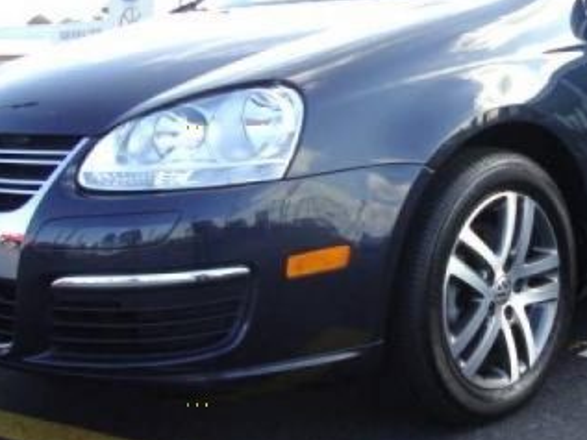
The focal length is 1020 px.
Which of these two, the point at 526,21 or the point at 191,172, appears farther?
the point at 526,21

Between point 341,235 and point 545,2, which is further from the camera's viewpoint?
point 545,2

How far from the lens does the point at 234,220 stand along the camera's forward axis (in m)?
2.29

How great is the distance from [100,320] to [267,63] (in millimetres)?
722

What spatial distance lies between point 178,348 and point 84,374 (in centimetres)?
23

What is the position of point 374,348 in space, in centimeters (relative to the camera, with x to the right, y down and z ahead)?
(20, 31, 249)

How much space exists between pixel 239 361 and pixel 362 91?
698mm

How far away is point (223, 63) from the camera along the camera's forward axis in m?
2.58

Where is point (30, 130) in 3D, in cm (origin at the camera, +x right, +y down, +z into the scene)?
(-63, -22, 255)

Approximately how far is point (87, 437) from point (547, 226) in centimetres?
140

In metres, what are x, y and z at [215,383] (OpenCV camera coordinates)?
(-0.17, 0.37, 2.36)

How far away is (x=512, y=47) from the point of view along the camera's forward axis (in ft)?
9.03

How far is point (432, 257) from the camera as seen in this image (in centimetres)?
252

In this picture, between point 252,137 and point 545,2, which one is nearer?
point 252,137

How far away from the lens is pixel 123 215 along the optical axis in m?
2.32

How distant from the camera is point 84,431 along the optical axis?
2926 millimetres

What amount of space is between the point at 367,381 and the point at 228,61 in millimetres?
1109

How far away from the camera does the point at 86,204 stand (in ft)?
7.74

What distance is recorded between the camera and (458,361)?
264cm

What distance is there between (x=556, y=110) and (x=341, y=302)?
90 centimetres

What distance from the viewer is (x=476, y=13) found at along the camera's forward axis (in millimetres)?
2767
